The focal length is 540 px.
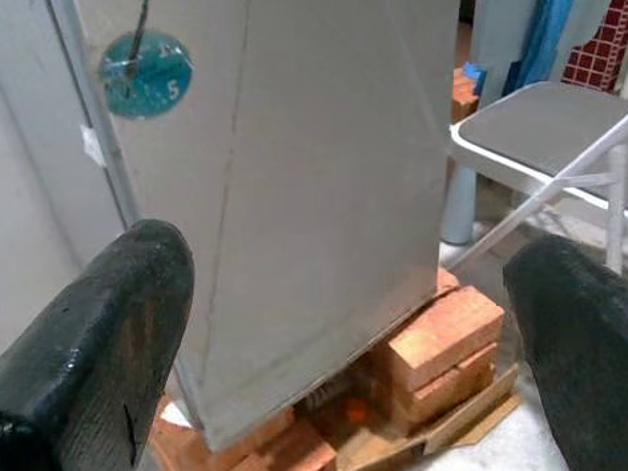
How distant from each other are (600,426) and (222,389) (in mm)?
589

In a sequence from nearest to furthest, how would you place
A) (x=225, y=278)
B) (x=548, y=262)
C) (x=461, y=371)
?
(x=548, y=262) < (x=225, y=278) < (x=461, y=371)

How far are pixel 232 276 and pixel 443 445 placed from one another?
1.760 feet

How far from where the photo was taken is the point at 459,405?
0.911 metres

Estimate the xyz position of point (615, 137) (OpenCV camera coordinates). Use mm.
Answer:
(388, -126, 694)

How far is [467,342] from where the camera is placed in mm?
848

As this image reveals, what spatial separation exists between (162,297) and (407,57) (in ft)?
1.887

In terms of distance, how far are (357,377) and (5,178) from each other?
661mm

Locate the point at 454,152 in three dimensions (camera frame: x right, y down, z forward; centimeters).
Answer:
(24.0, -14.3, 92.1)

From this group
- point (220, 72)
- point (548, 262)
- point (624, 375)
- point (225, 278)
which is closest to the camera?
point (624, 375)

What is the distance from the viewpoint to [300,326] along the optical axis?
2.211 ft

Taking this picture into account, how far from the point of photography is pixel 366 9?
1.714ft

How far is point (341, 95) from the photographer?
0.546 m

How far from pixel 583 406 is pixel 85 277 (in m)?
0.074

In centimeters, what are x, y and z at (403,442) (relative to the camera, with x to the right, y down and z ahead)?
(14.6, 33.6, 87.3)

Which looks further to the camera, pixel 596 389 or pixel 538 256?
pixel 538 256

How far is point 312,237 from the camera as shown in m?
0.609

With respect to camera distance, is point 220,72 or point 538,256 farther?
point 220,72

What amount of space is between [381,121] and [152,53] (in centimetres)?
29.4

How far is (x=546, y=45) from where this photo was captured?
1.041 m

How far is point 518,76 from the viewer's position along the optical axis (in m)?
1.093

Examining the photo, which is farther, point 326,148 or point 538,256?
point 326,148

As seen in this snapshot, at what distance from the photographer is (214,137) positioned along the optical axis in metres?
0.462
